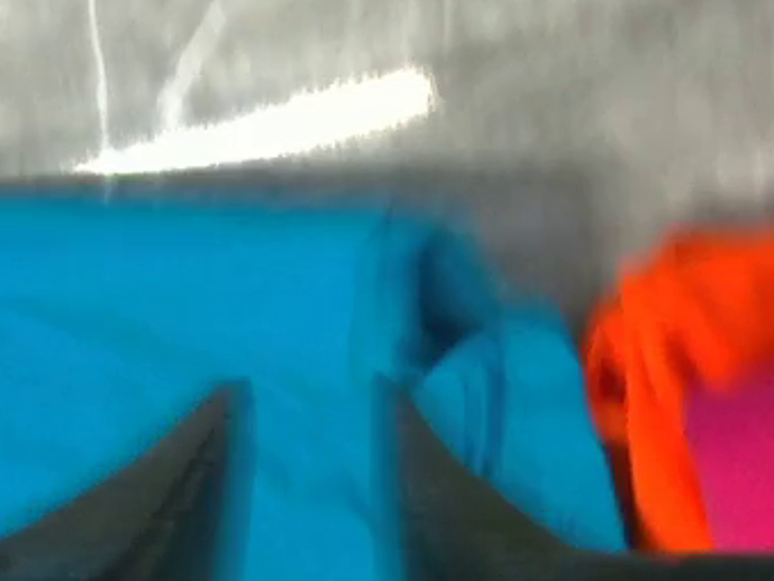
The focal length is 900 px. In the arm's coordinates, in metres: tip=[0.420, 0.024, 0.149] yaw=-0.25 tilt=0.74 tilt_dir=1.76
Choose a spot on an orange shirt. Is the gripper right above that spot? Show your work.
Orange shirt: pixel (720, 306)
Going straight down, the gripper lands at: (490, 260)
Gap right in the picture ≈ 0.064 m
Gap up in the picture ≈ -0.001 m
Picture right, in the arm's axes = (cos(yaw), sin(yaw)) = (cos(-0.25), sin(-0.25)) = (0.969, -0.247)
Picture up, in the arm's axes = (-sin(yaw), cos(yaw)) = (0.247, 0.969)
Move = gap right · picture right + gap up · picture up = 0.064 · (0.969, -0.247) + (-0.001) · (0.247, 0.969) = (0.062, -0.017) m
New position = tip + move = (0.420, 0.024) + (0.062, -0.017) = (0.482, 0.007) m
Length of the move = √(0.062² + (-0.017)²) = 0.064 m
Lined up (within 0.02 m)? 0.064 ≥ 0.02, so no
